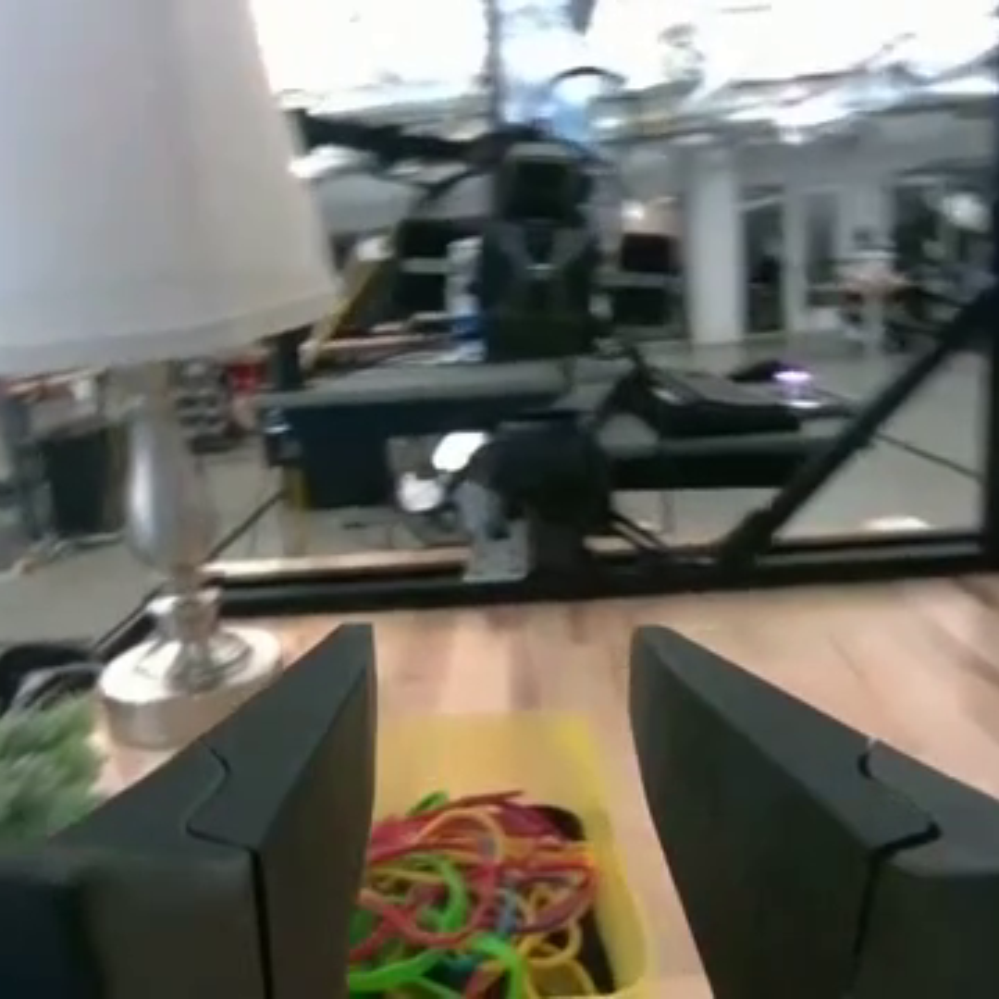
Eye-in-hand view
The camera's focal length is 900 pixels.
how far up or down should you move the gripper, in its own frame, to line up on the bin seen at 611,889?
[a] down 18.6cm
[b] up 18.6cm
a
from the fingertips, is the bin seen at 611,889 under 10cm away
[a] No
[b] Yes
a
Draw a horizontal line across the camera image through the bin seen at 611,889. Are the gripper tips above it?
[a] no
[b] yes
b
